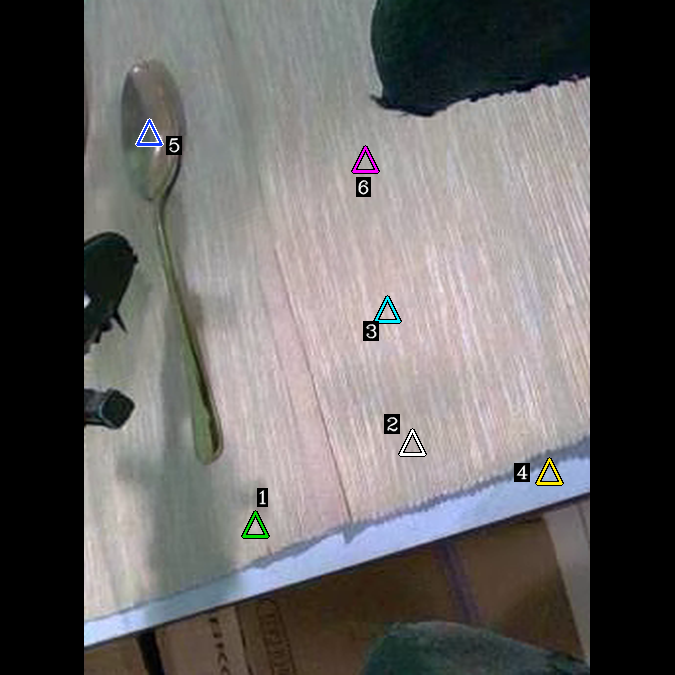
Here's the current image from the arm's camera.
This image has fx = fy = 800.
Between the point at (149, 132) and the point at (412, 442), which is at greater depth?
the point at (149, 132)
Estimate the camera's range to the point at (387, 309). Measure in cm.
around 28.9 cm
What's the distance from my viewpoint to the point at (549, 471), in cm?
around 24.3 cm
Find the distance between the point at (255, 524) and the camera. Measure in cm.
around 33.0 cm
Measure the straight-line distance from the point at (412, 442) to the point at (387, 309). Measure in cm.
around 4.9 cm
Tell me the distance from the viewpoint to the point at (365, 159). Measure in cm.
around 30.0 cm
